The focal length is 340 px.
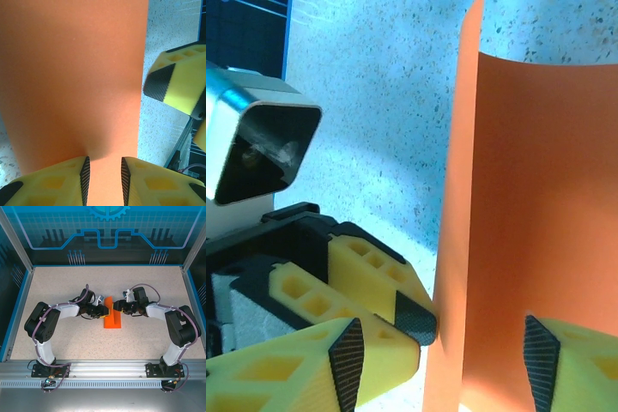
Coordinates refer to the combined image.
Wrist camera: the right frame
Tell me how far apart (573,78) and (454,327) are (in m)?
0.12

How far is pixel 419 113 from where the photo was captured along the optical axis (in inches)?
9.59

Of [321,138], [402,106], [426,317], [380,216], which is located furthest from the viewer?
[321,138]

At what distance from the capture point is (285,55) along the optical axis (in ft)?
2.07

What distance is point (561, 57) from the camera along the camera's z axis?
14.7 centimetres

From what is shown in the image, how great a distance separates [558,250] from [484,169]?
2.11 inches

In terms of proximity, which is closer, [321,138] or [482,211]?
[482,211]

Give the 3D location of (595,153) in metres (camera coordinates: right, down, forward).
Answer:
(0.075, -0.022, 0.131)

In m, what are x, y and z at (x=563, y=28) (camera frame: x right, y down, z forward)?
(0.069, -0.081, 0.147)

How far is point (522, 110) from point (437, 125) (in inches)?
3.06

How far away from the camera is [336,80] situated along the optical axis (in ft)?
1.27

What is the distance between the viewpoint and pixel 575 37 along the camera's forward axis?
0.14m

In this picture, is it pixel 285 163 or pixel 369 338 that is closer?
pixel 369 338

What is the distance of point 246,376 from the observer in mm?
67

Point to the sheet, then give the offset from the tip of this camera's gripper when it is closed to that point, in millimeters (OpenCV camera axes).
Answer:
(575, 188), offset (61, -43, 46)

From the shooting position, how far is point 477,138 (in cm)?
17.1

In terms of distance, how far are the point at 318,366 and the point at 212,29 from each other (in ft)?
2.28

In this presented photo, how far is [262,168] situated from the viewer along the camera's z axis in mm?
139
